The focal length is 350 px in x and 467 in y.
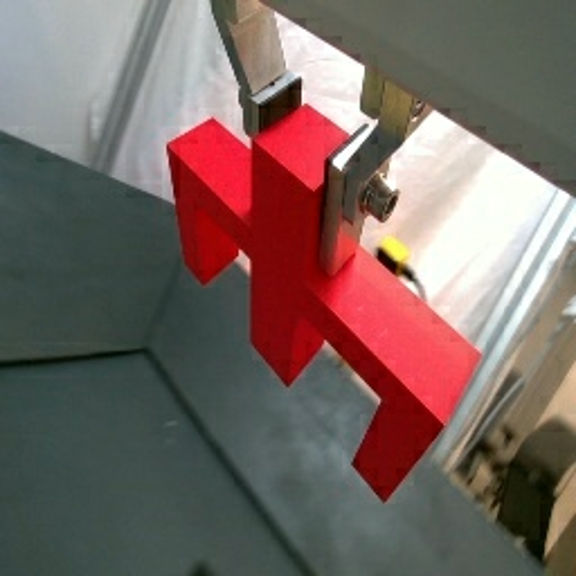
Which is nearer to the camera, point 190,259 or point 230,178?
point 230,178

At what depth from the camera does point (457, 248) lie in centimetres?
55.7

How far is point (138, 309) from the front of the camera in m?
0.567

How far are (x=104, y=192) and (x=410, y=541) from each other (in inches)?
22.15

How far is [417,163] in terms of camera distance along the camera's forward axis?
59.6cm

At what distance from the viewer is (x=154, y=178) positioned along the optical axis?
0.804 m

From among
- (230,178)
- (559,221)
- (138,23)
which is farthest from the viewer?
(138,23)

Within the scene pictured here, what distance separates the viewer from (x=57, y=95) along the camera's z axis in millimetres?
877

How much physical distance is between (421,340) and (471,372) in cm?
1.9

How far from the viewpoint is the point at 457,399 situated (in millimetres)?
119

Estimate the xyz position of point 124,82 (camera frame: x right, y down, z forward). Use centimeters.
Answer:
(-40.3, -40.3, 90.0)

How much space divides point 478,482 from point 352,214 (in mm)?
3662

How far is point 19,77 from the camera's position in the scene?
810 millimetres

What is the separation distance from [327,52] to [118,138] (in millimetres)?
556

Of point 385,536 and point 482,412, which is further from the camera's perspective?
point 482,412

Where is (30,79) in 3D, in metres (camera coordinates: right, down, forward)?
(-0.594, -0.374, 0.826)

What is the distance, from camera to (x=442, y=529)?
0.455 metres

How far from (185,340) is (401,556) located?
15.36 inches

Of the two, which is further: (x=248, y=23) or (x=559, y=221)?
(x=559, y=221)

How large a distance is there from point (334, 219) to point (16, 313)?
1.434 ft

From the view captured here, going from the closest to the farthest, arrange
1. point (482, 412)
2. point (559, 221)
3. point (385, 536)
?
point (385, 536), point (559, 221), point (482, 412)

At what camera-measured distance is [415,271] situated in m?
0.571

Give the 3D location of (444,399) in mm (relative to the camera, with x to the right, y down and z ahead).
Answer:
(55, 28, 118)
